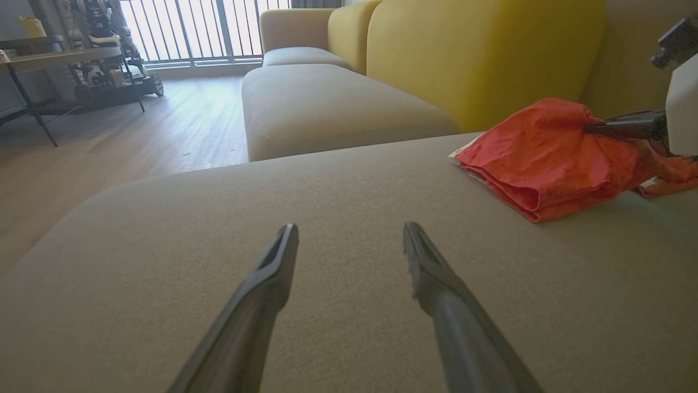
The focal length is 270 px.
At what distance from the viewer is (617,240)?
260 mm

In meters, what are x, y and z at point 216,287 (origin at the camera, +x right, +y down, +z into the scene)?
(-0.109, 0.065, 0.218)

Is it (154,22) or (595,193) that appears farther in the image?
(154,22)

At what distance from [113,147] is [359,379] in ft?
6.395

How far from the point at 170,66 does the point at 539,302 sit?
4308 millimetres

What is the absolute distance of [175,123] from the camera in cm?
182.1

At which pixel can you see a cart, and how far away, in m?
(109, 71), 2.192 m

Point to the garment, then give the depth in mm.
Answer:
(551, 158), 307 mm

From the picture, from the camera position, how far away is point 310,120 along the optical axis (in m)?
0.669

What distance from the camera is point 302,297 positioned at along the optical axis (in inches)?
8.27

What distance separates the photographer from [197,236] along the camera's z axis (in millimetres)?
271

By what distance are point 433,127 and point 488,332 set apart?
2.504ft

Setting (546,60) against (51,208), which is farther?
(51,208)

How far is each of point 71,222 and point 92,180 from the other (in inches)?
47.57

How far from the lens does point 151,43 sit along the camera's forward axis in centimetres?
316.6

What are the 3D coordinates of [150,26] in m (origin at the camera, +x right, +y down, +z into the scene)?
(-2.403, -2.202, 3.080)

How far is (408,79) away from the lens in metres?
1.088

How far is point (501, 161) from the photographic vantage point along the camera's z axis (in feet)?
1.036

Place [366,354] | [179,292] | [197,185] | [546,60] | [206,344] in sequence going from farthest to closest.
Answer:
[546,60] > [197,185] > [179,292] > [366,354] > [206,344]
